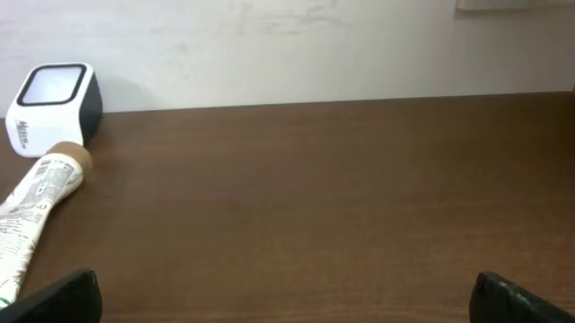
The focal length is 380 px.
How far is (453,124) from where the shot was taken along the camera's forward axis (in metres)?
0.563

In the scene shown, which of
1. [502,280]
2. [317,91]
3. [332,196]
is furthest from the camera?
[317,91]

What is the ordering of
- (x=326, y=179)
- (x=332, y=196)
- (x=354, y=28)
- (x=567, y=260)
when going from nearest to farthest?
(x=567, y=260), (x=332, y=196), (x=326, y=179), (x=354, y=28)

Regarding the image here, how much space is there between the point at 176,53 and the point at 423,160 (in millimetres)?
390

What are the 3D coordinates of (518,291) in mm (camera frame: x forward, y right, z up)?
(80, 48, -27)

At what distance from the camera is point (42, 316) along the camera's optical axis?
0.243ft

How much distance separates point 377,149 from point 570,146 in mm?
256

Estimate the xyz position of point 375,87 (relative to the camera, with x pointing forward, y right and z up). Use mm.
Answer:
(635, 147, 125)

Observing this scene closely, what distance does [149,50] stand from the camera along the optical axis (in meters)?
0.568

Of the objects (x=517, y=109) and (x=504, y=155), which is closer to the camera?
(x=504, y=155)

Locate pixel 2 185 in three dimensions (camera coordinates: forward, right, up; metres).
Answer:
(0.440, -0.335, -0.028)

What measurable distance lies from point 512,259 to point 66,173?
0.433m

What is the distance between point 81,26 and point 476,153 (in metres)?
0.574

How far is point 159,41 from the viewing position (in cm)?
56.2

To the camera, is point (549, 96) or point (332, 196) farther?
point (549, 96)

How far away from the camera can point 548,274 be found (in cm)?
31.7

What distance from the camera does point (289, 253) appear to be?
342 mm

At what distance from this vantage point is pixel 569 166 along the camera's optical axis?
0.462 meters

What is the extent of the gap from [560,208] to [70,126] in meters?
0.568

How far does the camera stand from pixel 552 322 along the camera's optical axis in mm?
69

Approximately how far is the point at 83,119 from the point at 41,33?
16.3 cm

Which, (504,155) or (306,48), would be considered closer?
(504,155)

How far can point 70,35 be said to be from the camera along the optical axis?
544mm
